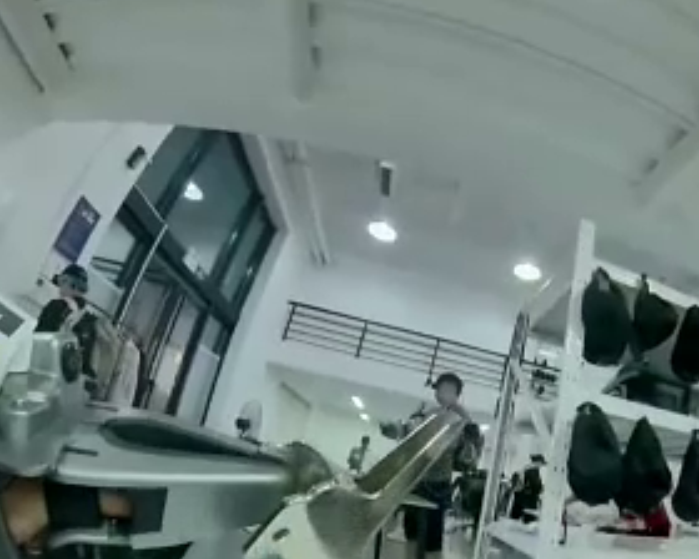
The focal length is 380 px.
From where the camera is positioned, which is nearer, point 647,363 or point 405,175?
point 647,363

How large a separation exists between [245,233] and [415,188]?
2.855 meters

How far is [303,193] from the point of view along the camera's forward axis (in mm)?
6786

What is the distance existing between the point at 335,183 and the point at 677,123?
528.5 centimetres

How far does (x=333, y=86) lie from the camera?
85.91 inches

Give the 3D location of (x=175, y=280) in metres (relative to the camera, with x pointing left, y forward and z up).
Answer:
(2.200, 5.120, 0.045)

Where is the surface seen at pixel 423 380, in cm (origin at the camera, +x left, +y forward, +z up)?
(-119.8, 631.7, -171.5)

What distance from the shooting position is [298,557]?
149mm

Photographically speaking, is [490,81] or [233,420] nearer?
[490,81]

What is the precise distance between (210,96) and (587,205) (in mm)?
2195

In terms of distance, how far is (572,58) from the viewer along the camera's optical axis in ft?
4.758

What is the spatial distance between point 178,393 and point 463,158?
5094 mm

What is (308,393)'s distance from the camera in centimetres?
712.7

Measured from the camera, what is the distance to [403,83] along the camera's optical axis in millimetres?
1980

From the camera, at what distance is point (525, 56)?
1.561m

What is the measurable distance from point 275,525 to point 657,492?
969mm

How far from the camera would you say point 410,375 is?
20.983 feet

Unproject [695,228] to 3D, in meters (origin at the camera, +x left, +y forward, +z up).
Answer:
(-2.010, 1.689, 0.457)

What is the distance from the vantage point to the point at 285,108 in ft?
7.084

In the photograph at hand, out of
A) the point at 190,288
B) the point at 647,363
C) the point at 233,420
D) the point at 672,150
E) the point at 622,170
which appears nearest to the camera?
the point at 647,363

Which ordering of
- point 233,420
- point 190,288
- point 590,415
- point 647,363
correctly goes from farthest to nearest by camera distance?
point 233,420
point 190,288
point 647,363
point 590,415

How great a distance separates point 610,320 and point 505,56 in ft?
4.586

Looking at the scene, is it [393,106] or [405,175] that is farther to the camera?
[405,175]
